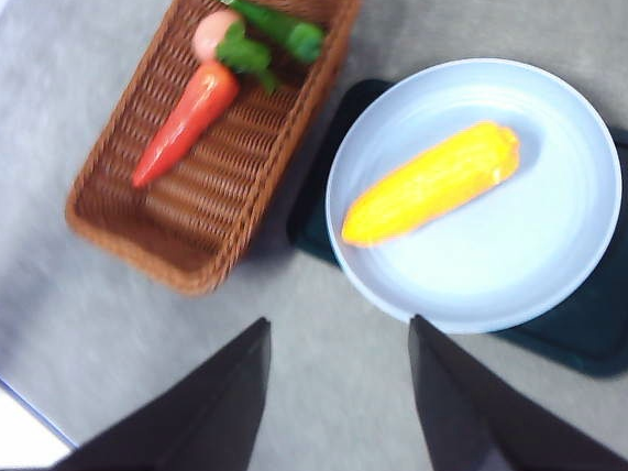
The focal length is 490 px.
(1) To the gripper's fingertips, which is closer: the red pepper located at (x=211, y=90) or the corn located at (x=455, y=171)?
Solution: The corn.
(2) gripper needs to avoid the black tray located at (x=595, y=332) — move left or right?
Solution: Left.
(3) With the wicker basket located at (x=184, y=230) as the reference, is the corn located at (x=455, y=171) to its left or right in the image?
Solution: Right.
(4) The wicker basket located at (x=184, y=230) stays put; if you carried the light blue plate located at (x=504, y=258) there, would you move it right or left across the image?
Solution: Left.
